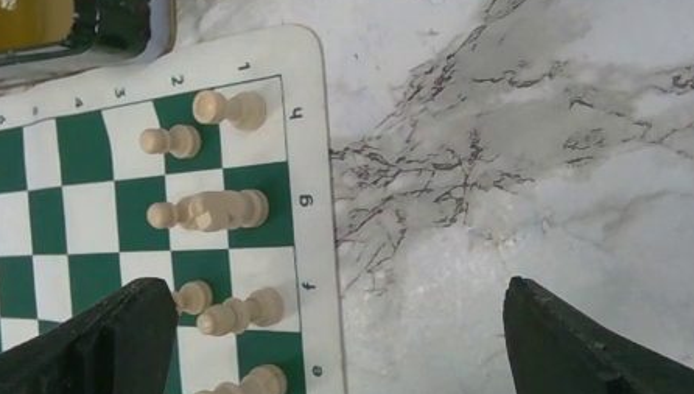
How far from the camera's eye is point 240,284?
309 mm

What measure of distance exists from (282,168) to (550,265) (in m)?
0.121

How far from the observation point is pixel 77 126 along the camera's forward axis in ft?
1.192

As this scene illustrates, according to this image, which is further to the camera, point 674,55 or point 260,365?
point 260,365

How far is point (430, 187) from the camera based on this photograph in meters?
0.261

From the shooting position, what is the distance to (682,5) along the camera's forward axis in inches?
8.44

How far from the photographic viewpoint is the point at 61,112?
1.206 ft

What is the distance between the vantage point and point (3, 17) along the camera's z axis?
0.393m

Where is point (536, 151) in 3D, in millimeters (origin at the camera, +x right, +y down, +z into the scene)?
(67, -16, 240)

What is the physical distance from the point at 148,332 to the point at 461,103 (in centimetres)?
16.0

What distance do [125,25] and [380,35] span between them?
118mm

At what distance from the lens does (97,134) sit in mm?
355

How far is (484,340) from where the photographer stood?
25.1 centimetres

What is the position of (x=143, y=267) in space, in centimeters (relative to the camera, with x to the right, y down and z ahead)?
(-10.2, 3.5, 34.1)

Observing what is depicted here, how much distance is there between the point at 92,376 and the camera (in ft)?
0.343

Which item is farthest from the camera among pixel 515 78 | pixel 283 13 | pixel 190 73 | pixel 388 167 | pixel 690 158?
pixel 190 73

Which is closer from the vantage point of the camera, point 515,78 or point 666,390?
point 666,390

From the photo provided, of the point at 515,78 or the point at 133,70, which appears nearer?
the point at 515,78

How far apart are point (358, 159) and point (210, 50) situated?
92 millimetres

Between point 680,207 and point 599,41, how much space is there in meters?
0.062

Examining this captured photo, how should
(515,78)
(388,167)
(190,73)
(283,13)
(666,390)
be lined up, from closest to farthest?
(666,390) → (515,78) → (388,167) → (283,13) → (190,73)

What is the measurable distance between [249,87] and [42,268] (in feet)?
0.576

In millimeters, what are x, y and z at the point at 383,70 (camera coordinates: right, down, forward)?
(15, -50, 271)
